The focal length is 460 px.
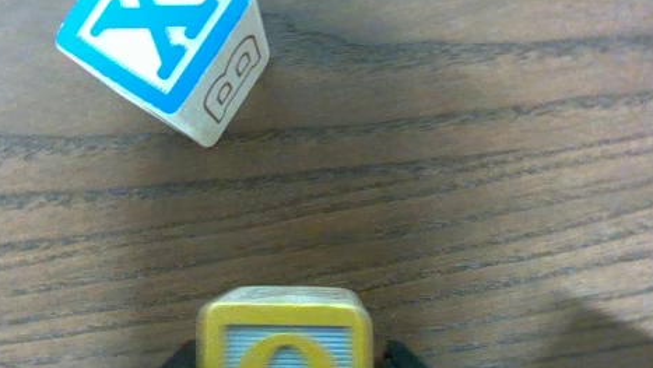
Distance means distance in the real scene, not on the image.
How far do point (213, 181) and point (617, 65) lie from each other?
0.104 metres

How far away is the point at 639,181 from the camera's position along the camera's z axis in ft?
0.377

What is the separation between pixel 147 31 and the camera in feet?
0.279

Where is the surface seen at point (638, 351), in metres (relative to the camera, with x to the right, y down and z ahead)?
(0.072, 0.039, 0.109)

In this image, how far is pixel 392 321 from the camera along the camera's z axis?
11.0cm

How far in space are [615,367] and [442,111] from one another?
0.073 meters

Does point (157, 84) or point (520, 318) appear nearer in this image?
point (157, 84)

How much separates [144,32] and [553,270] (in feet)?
0.344

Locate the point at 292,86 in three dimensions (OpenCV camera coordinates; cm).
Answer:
(-0.9, -2.5, 11.7)

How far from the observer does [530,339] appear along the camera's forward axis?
4.31 inches

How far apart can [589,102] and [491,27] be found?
3.0 centimetres

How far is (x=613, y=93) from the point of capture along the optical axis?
0.118 metres

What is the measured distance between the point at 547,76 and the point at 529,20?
0.015m

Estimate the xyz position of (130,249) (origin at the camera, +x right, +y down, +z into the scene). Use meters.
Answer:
(-0.050, 0.017, 0.111)

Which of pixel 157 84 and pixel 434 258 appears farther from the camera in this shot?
pixel 434 258

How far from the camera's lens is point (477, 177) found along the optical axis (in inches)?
4.51

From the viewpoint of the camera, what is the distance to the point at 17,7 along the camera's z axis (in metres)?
0.119

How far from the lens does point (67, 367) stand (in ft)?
0.349

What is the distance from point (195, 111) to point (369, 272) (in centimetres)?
5.6

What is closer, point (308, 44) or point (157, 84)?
point (157, 84)

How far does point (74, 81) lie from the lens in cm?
11.6
